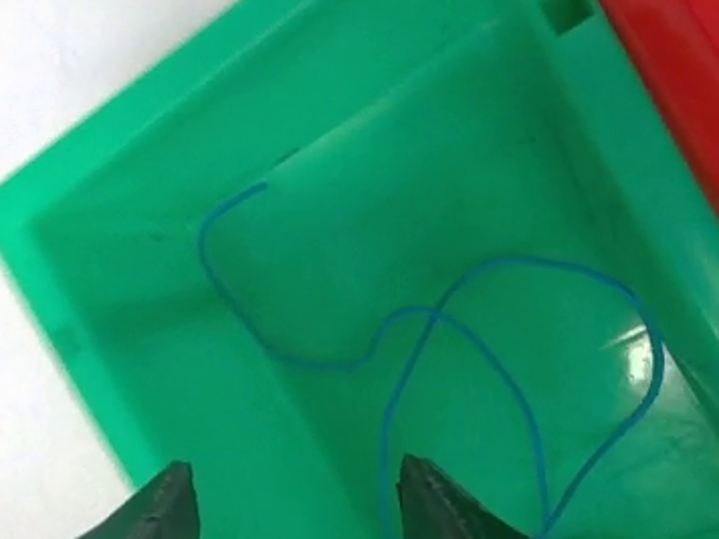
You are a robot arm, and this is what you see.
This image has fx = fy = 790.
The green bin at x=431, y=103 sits 0.109 m from the gripper's fingertips.
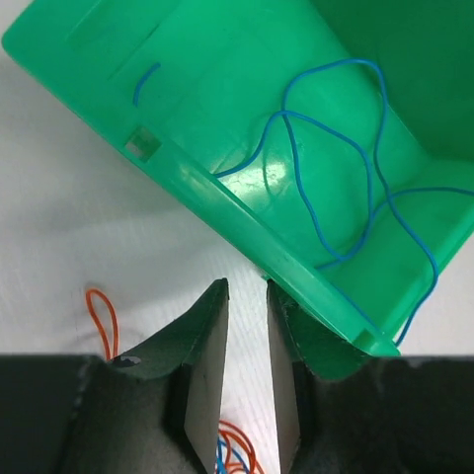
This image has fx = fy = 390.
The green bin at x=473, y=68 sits 0.131 m from the gripper's fingertips.
